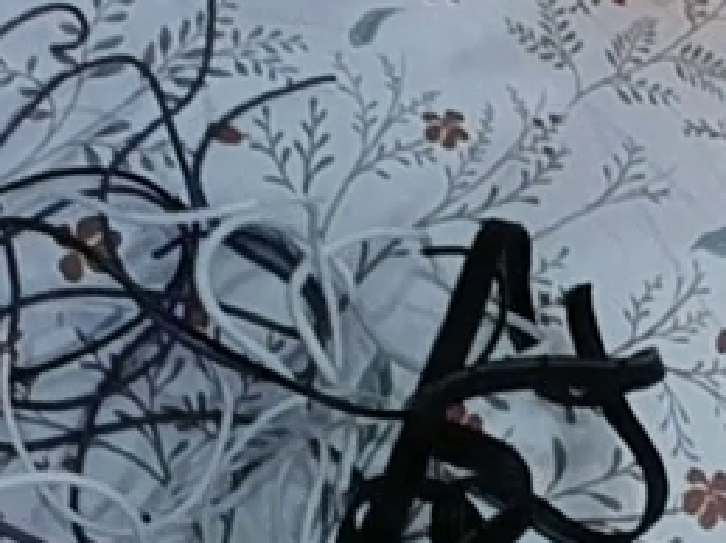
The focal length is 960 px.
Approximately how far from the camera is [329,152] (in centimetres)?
24.7

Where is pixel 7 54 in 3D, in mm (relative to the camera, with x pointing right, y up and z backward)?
(-91, 56, -230)

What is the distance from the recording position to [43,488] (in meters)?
0.186

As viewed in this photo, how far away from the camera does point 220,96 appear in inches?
9.62

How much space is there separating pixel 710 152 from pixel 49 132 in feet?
0.662

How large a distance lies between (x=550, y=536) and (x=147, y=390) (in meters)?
0.098

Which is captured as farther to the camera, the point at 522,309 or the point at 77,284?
the point at 522,309

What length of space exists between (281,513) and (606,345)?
10.0 centimetres

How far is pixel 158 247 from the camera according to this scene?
0.719 ft

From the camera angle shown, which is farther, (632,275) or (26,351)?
(632,275)

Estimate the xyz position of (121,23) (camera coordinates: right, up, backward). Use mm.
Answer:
(-64, 67, -245)

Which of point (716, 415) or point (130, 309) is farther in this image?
point (716, 415)

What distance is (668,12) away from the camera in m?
0.322

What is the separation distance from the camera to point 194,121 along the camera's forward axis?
23.8cm

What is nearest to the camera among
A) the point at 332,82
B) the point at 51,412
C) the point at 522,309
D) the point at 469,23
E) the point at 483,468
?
the point at 483,468

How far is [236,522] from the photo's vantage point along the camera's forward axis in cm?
19.6

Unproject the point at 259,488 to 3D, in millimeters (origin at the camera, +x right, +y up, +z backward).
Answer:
(-22, -46, -200)

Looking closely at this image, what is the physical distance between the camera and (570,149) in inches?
10.80

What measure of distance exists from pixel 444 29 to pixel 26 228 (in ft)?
0.454

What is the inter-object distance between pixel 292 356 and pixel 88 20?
10.7 centimetres

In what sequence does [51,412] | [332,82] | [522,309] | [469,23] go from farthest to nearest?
[469,23]
[332,82]
[522,309]
[51,412]

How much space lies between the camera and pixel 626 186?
0.904ft

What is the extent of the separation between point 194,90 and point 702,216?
15.5cm
